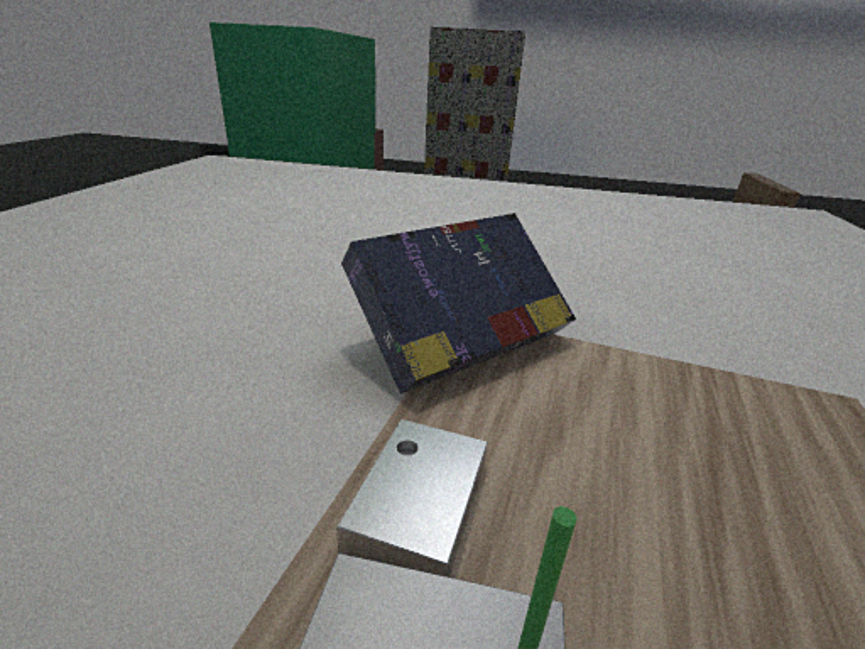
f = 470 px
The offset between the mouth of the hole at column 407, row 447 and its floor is 0.005 m.
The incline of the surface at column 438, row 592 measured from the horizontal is 0°.
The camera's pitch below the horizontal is 29°.
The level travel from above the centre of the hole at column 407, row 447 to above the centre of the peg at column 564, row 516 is 0.096 m.
